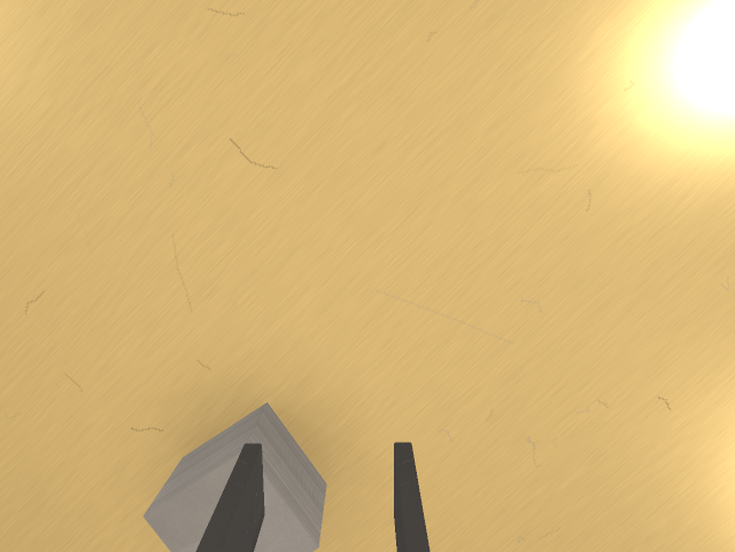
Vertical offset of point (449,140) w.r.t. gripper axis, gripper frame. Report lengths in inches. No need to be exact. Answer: up: 3
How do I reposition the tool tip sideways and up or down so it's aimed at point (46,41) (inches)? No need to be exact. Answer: left: 4, then up: 5
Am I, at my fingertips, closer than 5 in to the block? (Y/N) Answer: Y
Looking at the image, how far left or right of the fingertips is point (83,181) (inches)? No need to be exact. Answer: left: 4
